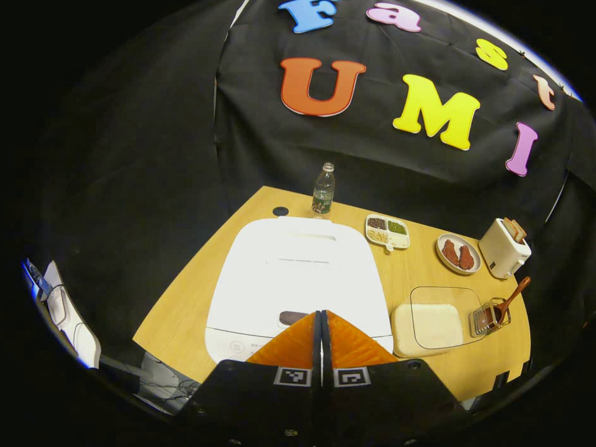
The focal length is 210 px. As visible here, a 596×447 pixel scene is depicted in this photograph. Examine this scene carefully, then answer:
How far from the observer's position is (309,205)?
0.710 meters

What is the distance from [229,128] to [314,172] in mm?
432

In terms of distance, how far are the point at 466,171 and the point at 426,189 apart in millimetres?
213

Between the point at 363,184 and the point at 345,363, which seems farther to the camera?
the point at 363,184

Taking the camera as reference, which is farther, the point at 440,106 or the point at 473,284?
the point at 440,106

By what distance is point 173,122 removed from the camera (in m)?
0.542

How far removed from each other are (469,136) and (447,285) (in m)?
0.650

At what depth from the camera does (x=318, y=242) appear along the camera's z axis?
0.296 metres

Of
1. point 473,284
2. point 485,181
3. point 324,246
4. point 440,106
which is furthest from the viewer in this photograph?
point 485,181

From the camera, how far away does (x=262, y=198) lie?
2.381 ft

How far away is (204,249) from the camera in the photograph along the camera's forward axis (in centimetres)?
49.9

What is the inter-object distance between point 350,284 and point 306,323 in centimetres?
12.9

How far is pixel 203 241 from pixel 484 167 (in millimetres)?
1357

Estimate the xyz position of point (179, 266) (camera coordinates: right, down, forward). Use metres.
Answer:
(-0.585, 0.229, 0.842)

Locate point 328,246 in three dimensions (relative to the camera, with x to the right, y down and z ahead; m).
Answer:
(0.044, 0.039, 0.289)

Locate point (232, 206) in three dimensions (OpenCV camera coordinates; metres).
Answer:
(-0.333, -0.097, 0.982)

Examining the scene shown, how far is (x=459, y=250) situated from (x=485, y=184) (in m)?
0.399

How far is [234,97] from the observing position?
2.097 feet

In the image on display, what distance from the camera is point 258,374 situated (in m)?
0.060

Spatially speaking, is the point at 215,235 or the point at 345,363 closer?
the point at 345,363

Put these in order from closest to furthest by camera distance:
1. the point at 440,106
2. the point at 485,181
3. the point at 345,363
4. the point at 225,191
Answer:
the point at 345,363
the point at 440,106
the point at 485,181
the point at 225,191

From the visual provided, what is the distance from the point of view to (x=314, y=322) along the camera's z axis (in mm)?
125

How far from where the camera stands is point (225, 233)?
0.561 meters
